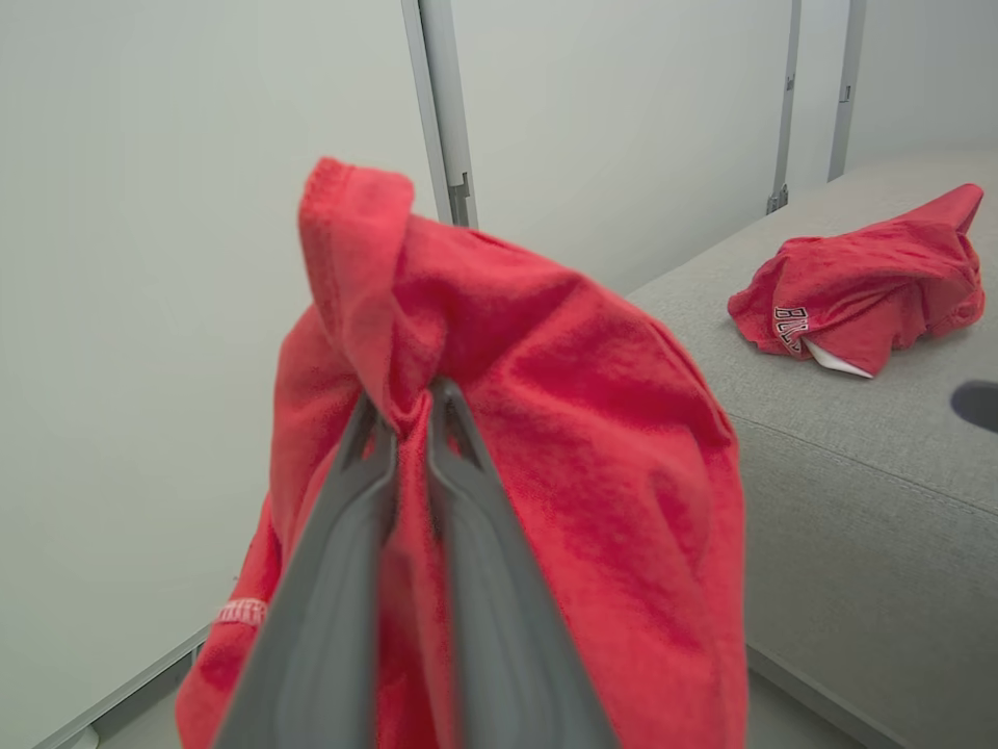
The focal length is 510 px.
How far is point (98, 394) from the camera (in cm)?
51.3
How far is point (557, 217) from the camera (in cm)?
87.8
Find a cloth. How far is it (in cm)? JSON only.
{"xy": [861, 289], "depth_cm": 38.8}
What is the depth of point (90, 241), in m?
0.476
